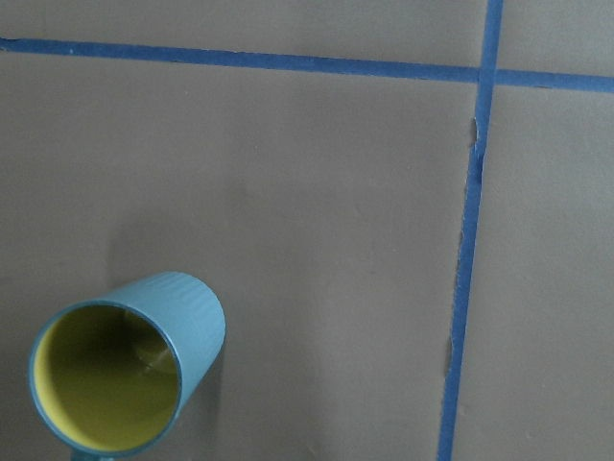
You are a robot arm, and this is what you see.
Q: Camera distance of the spot at 205,173? [centimeters]
A: Approximately 31.2 centimetres.
Q: What is the distance between the camera and the spot at 298,364? [centimeters]
A: Approximately 31.6 centimetres.
Q: In this picture, how far from the camera is the spot at 306,437? [centimeters]
A: Approximately 31.9 centimetres.
Q: Give the depth of the spot at 470,158 relative to the camera. [centimeters]
A: Approximately 29.8 centimetres.
Q: The spot at 456,352 from the spot at 470,158, distance? [centimeters]
A: Approximately 13.3 centimetres.
Q: The spot at 283,105 to the spot at 306,437, how far? [centimeters]
A: Approximately 23.6 centimetres.
Q: Camera-to-spot at 456,352 range? [centimeters]
A: Approximately 30.8 centimetres.
